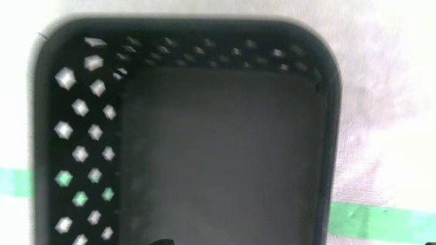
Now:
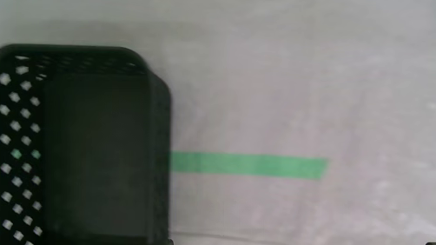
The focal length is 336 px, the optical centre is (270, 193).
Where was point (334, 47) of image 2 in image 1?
out of view
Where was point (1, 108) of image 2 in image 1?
[60, 127]
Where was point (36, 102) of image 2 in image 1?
[112, 114]
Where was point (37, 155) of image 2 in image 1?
[109, 196]
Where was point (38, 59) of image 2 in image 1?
[121, 44]
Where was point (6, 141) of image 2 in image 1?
[66, 181]
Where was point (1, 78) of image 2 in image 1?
[61, 78]
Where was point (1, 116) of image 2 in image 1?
[59, 142]
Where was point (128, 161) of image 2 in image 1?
[248, 212]
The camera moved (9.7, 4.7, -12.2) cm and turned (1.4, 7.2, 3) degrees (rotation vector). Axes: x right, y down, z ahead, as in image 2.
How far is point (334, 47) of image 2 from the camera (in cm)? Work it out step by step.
Match in image 1: out of view, so can't triangulate
Estimated depth ≈ 29.5 cm
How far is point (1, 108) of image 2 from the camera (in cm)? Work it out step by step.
Match in image 1: (60, 127)
Lens distortion: too large to triangulate
Estimated depth ≈ 26.8 cm
